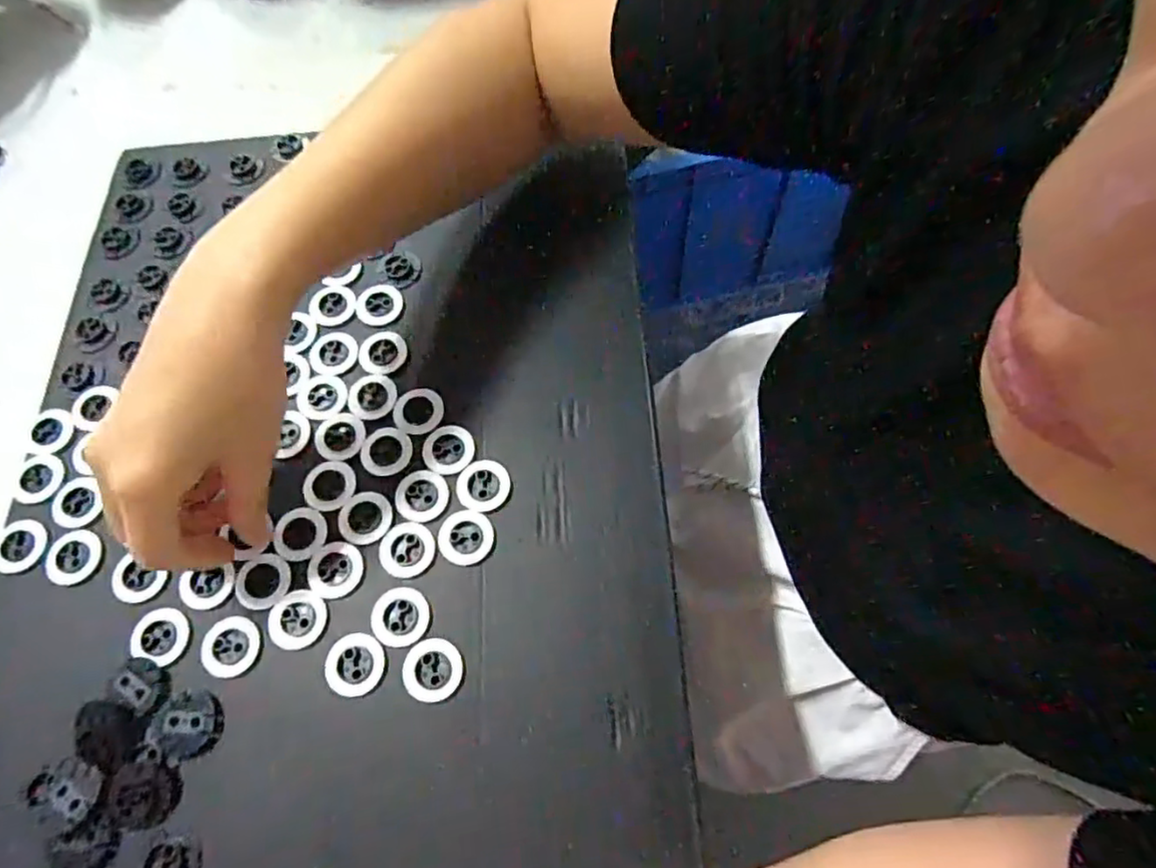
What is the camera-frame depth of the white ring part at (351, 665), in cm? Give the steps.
Edge pixels: (355, 632), (355, 697)
Real size across the view ≈ 3.2 cm
Apparent size = 697 - 632 = 65 px
Focal length ≈ 640 px
Depth = focal length × real size / apparent size = 640 × 3.2 / 65 = 31.5 cm
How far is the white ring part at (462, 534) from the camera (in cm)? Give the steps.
Edge pixels: (437, 538), (495, 538)
Real size across the view ≈ 3.0 cm
Apparent size = 495 - 437 = 58 px
Depth = focal length × real size / apparent size = 640 × 3.0 / 58 = 33.1 cm
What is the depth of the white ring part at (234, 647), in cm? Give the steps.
Edge pixels: (231, 616), (231, 679)
Real size across the view ≈ 3.1 cm
Apparent size = 679 - 616 = 63 px
Depth = focal length × real size / apparent size = 640 × 3.1 / 63 = 31.5 cm
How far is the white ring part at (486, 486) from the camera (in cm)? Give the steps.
Edge pixels: (455, 486), (511, 486)
Real size across the view ≈ 3.0 cm
Apparent size = 511 - 455 = 56 px
Depth = focal length × real size / apparent size = 640 × 3.0 / 56 = 34.3 cm
